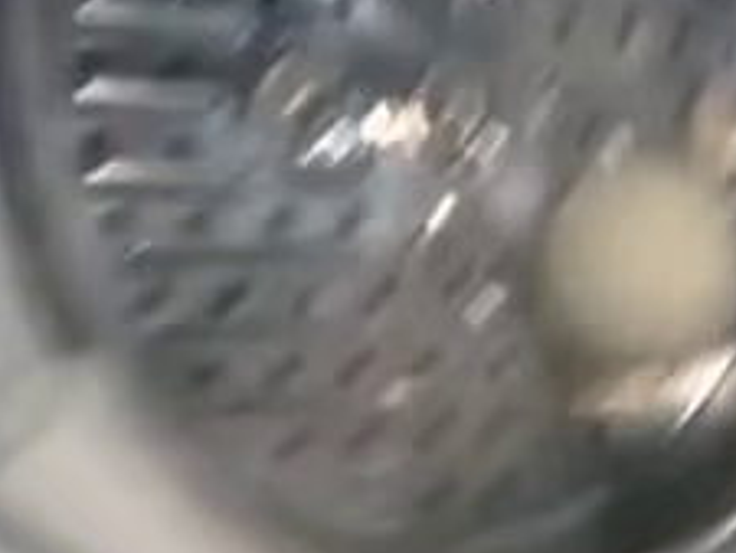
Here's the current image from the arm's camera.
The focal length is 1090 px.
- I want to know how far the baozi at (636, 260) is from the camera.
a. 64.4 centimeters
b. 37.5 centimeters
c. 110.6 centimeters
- b
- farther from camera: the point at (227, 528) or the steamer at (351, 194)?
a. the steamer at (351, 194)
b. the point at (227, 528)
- a
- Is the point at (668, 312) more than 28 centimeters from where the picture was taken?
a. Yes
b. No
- a
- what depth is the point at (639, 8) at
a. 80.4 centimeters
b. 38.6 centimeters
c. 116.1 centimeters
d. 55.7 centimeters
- b
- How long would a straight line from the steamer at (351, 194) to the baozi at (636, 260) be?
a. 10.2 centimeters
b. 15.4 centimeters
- a
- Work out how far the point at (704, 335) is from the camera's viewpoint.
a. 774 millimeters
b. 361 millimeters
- b
